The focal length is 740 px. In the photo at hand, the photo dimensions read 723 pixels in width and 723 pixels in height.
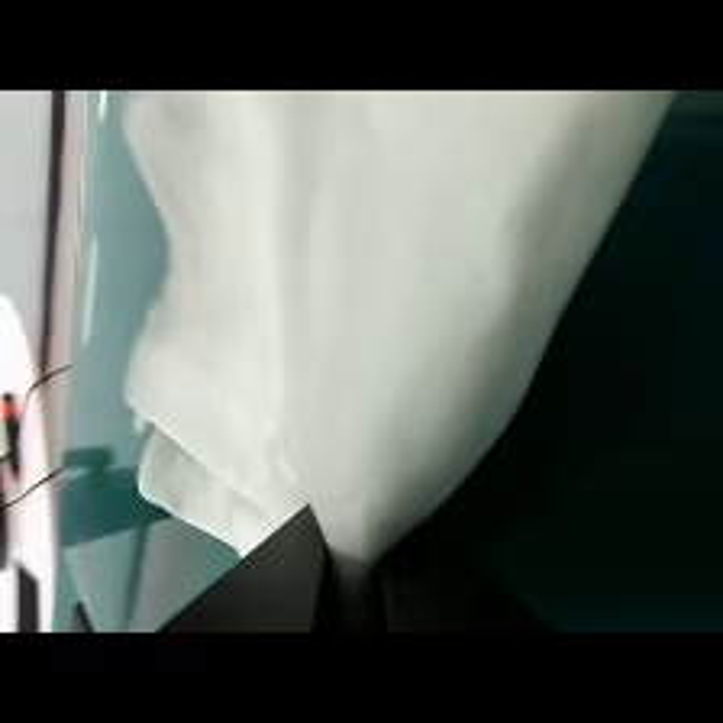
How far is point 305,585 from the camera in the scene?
0.119m

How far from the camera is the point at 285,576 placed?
0.399ft

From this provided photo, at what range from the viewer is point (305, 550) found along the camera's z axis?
0.133 metres

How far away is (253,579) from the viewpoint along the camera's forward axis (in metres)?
0.120

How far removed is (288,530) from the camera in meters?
0.142
